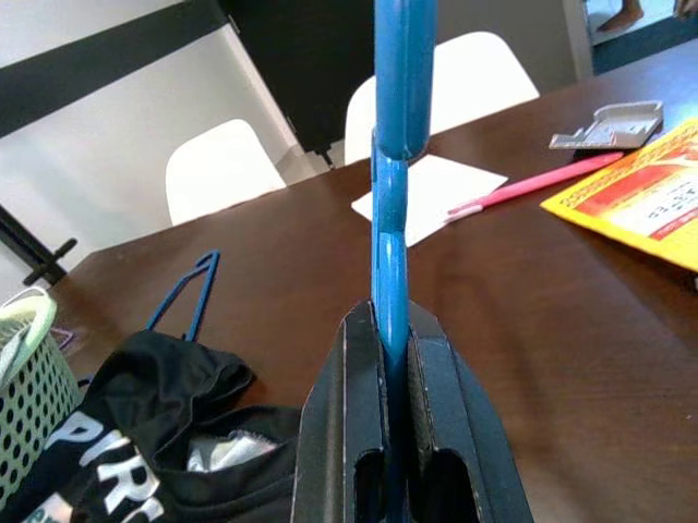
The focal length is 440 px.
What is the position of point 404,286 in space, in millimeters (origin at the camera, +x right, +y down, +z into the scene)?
(11, 7, 88)

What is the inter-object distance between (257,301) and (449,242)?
191mm

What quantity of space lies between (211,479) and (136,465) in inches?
3.32

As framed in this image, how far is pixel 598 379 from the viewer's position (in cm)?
20.4

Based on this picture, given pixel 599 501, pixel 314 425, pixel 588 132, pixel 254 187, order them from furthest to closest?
pixel 254 187 → pixel 588 132 → pixel 599 501 → pixel 314 425

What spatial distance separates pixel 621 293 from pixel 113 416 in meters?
0.341

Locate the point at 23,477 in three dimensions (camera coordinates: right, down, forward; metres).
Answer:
(-0.207, 0.144, 0.283)

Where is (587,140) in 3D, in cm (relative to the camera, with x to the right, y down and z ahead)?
(19.4, -9.1, 35.6)

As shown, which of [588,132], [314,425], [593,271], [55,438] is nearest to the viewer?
[314,425]

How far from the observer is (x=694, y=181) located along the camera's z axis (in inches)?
9.82

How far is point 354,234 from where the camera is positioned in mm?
437

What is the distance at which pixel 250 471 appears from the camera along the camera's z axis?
23.0cm

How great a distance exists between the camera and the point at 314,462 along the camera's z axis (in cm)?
6.5

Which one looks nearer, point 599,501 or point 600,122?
point 599,501

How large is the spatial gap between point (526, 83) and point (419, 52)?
1.915 ft

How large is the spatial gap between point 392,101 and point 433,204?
12.97 inches

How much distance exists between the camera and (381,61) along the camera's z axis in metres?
0.081

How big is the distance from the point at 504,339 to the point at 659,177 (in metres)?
0.145

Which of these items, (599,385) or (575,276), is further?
(575,276)

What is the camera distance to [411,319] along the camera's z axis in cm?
9.1

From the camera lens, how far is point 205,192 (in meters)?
0.882

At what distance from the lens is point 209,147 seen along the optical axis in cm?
86.6

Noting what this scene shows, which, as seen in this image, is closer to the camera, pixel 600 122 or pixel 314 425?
pixel 314 425
